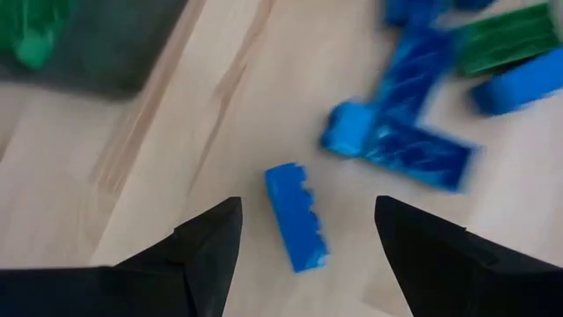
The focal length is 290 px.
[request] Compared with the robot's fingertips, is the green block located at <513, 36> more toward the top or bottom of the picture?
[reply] Top.
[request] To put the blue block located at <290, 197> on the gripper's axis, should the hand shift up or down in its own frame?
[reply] Down.
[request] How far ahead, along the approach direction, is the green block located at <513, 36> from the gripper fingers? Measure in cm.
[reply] Approximately 10 centimeters.
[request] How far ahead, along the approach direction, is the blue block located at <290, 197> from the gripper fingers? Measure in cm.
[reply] Approximately 6 centimeters.
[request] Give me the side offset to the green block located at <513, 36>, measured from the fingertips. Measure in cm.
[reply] 14 centimeters right.
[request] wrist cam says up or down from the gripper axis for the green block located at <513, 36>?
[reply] Up.
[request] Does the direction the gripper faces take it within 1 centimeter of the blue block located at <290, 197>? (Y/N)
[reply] N.
